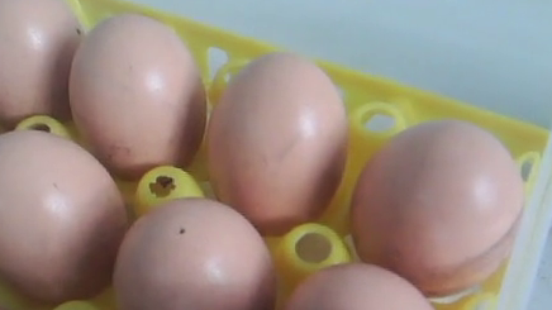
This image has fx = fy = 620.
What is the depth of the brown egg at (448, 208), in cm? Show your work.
Actual span ~ 3.9 cm
Endpoints: (367, 164), (512, 243)
Apparent span = sqrt((512 - 367)**2 + (243 - 164)**2) = 165 px
Distance from the camera = focal length * actual span / apparent span = 620 * 3.9 / 165 = 14.7 cm
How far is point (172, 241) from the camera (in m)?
0.140
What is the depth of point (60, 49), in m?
0.192
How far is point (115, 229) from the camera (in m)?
0.168
